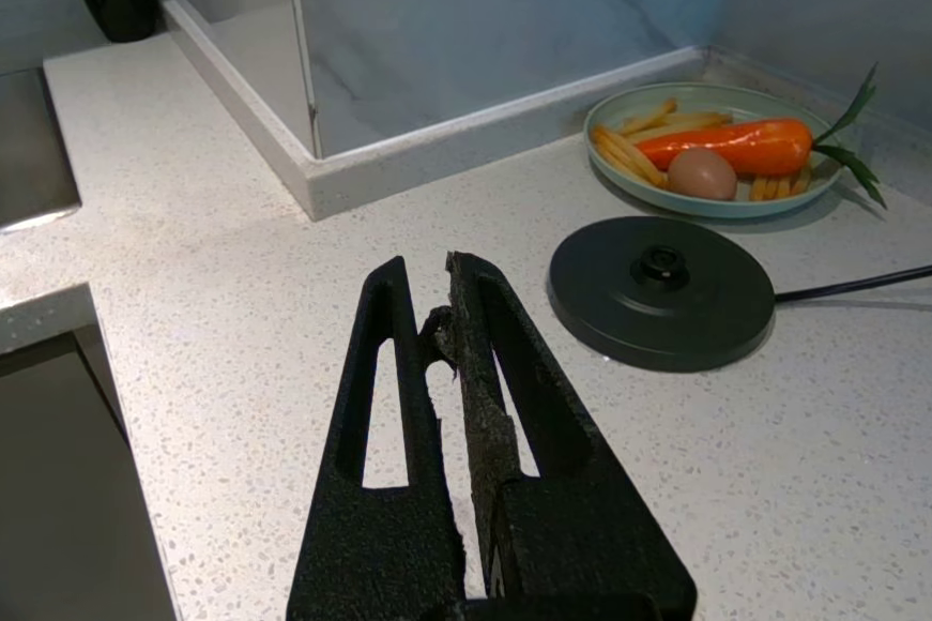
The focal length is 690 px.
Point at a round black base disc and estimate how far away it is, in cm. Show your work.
Location: (659, 294)
Edge pixels: (547, 282), (774, 307)
Size in the image = sqrt((774 - 547)**2 + (307 - 282)**2) = 228 px
Real size ~ 13.4 cm
Depth = focal length * real size / size in the image = 690 * 13.4 / 228 = 40.6 cm
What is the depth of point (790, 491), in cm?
33.5
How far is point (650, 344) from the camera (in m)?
0.395
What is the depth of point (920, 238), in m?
0.472
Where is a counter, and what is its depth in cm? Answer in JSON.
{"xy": [235, 228], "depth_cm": 53.7}
